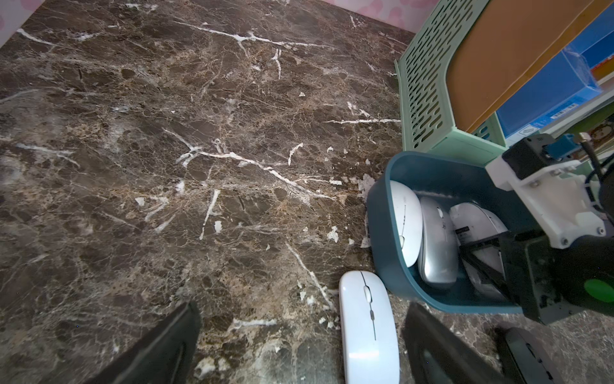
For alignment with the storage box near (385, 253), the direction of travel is right.
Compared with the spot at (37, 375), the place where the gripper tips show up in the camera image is higher.
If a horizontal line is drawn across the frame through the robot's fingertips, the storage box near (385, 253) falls above it.
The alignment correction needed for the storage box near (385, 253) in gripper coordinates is 8.9 cm to the right and 6.8 cm down.
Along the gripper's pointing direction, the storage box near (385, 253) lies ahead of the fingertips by 11.1 cm.
